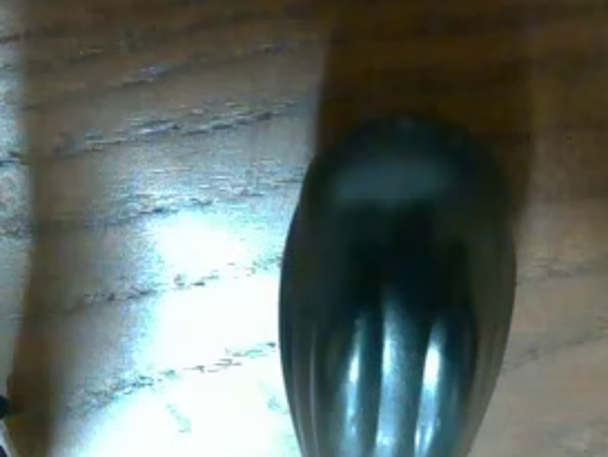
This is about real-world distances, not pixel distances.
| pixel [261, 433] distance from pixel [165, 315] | 2 centimeters |
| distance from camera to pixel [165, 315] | 9 centimeters |
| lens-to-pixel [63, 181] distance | 8 centimeters |
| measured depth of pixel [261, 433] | 10 centimeters |
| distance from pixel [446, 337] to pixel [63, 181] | 4 centimeters |
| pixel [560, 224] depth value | 8 centimeters |
